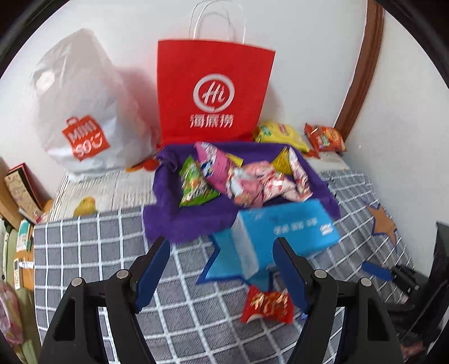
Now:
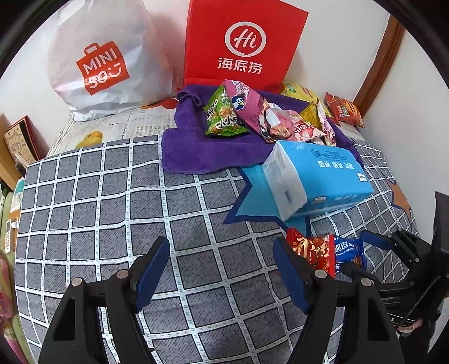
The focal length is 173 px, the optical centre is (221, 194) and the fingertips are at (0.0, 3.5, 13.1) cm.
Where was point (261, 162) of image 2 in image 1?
[229, 226]
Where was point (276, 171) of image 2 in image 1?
[239, 238]
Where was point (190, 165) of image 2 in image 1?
[167, 237]
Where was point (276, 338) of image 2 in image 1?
out of view
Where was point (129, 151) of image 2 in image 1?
[119, 223]
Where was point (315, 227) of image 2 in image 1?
[277, 280]
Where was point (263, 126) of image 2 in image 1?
[229, 194]
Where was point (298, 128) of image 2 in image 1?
[268, 182]
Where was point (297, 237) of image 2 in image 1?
[256, 293]
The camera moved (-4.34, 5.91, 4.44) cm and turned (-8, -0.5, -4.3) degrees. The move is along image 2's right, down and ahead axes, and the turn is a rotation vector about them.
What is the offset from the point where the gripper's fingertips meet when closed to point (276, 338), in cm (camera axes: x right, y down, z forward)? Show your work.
In image 1: out of view, so can't triangulate
Estimated depth: about 11.4 cm
Right of the camera: about 5.2 cm
Down from the camera: about 13.6 cm
From the fingertips = (right, down, depth) - fingertips = (5.2, 13.6, 11.4) - (0.0, 3.5, 13.1) = (5.2, 10.1, -1.7) cm
Between the fingers? no
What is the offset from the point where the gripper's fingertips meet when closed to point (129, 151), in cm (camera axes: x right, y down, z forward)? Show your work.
In image 1: (119, 223)
Lens distortion: too large to triangulate
Estimated depth: about 21.0 cm
Right of the camera: about -12.7 cm
Down from the camera: about -5.9 cm
From the fingertips = (right, down, depth) - fingertips = (-12.7, -5.9, 21.0) - (0.0, 3.5, 13.1) = (-12.7, -9.4, 7.9) cm
Between the fingers? no
